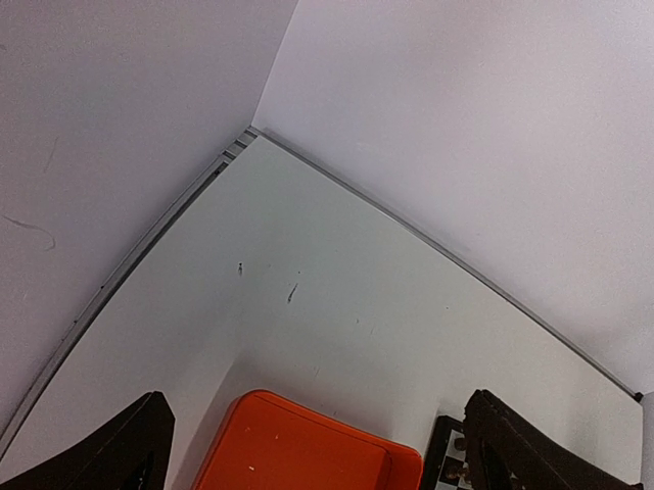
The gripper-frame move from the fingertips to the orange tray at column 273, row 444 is 1.6 inches left, 8.2 inches down and 4.6 inches forward.
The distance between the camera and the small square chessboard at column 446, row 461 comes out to 12.6 inches.
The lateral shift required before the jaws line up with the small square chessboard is 5.7 inches right.
